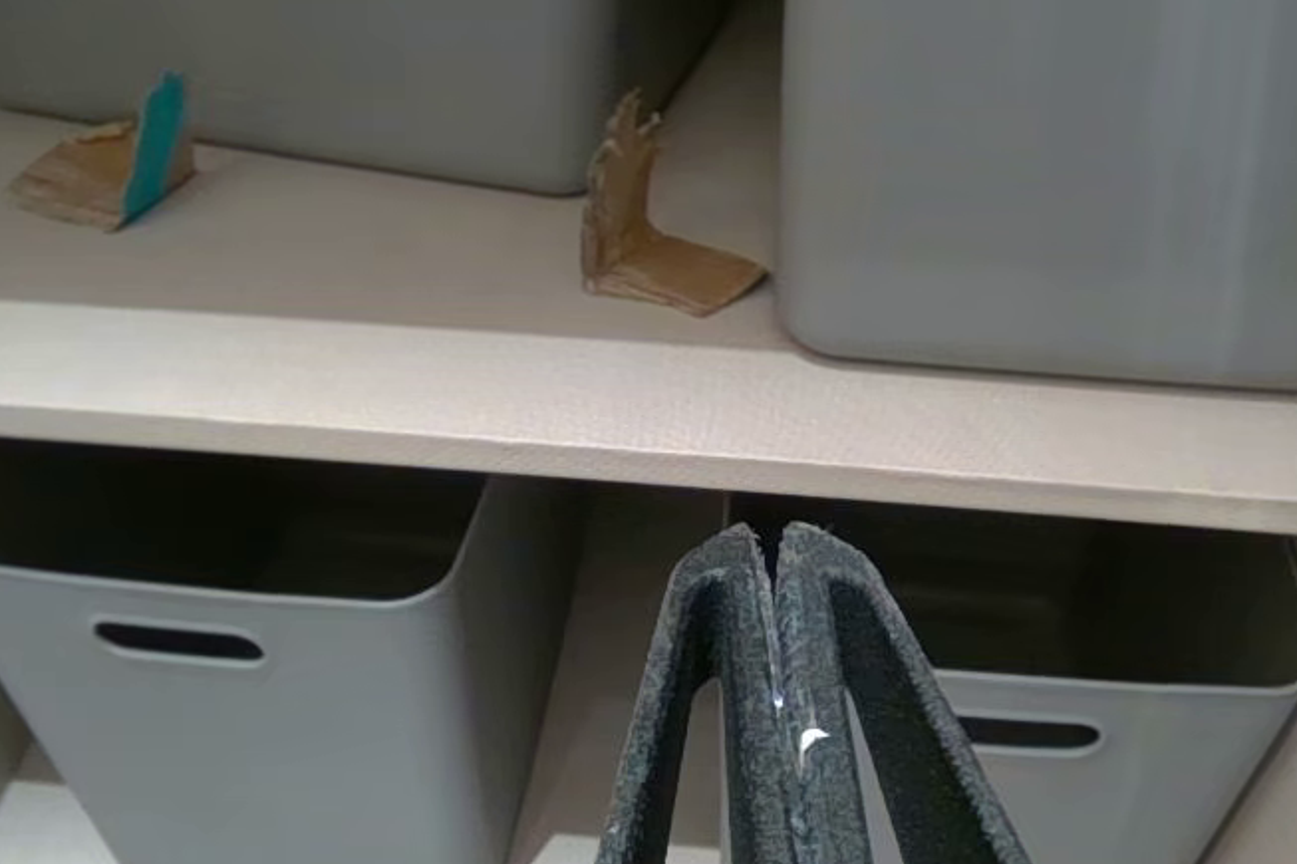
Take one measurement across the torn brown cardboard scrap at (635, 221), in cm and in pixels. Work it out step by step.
True size ≈ 7.3 cm
Endpoints: (592, 159), (699, 314)
Size in the image = sqrt((699 - 592)^2 + (314 - 159)^2) = 188 px
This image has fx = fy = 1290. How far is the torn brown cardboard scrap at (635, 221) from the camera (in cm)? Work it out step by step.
Distance from the camera = focal length * true size / size in the image = 1290 * 7.3 / 188 = 50.1 cm
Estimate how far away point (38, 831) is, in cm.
81.5
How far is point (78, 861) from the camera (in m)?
0.801
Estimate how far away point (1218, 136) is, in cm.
39.8
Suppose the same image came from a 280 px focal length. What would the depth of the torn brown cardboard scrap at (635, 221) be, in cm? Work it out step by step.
Distance from the camera = focal length * true size / size in the image = 280 * 7.3 / 188 = 10.9 cm
